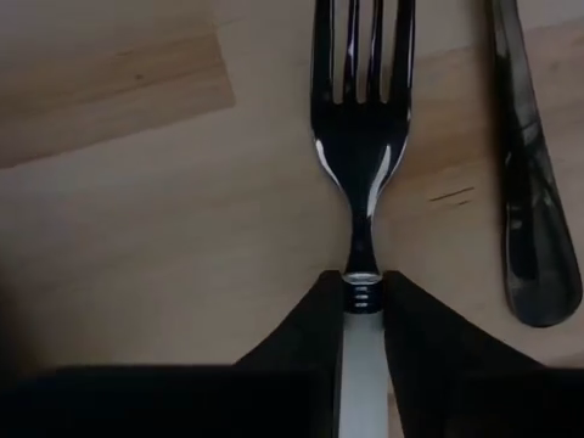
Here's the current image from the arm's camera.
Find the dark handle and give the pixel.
column 533, row 219
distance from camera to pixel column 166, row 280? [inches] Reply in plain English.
Maybe 4 inches.
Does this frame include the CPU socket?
no
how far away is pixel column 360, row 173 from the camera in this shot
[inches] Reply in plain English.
3 inches from the camera.
